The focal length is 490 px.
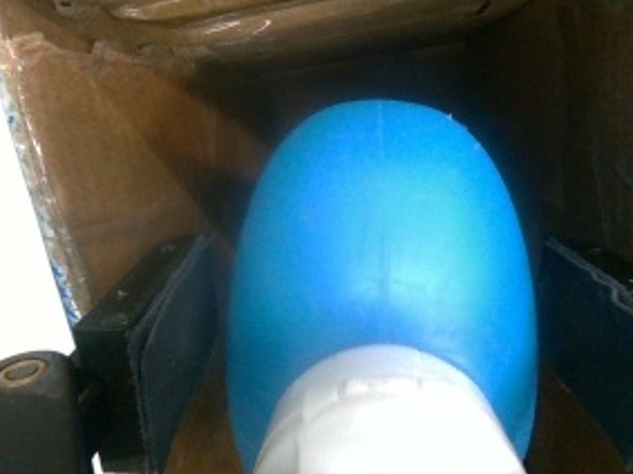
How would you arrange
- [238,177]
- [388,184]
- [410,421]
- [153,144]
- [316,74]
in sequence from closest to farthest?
[410,421] → [388,184] → [153,144] → [238,177] → [316,74]

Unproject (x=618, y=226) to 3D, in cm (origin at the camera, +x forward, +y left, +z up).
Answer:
(8.0, -5.1, 0.2)

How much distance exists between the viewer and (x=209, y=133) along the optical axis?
0.459 feet

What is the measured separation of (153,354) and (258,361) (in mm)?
15

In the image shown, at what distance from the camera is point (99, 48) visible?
9.1 cm

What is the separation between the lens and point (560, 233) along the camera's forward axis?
11.5 cm

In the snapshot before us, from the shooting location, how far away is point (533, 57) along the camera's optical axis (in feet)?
0.414

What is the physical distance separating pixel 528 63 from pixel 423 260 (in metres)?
0.092

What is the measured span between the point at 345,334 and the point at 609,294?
4.1cm

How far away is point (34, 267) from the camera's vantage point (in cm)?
27.6

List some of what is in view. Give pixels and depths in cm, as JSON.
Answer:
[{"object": "blue bottle", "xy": [383, 287], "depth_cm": 6.4}]

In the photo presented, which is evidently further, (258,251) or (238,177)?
(238,177)

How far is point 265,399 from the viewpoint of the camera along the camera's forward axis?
0.069m

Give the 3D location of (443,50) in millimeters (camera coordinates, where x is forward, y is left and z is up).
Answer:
(201, -54, 78)

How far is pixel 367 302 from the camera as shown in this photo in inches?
2.50

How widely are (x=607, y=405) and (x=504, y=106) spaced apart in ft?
0.336

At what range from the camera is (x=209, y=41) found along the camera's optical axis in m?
0.129

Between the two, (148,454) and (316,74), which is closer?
(148,454)
